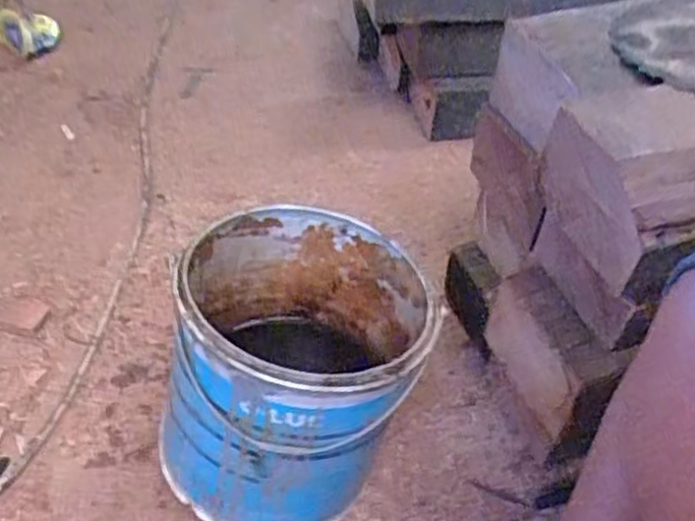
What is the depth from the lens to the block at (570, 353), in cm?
58.7
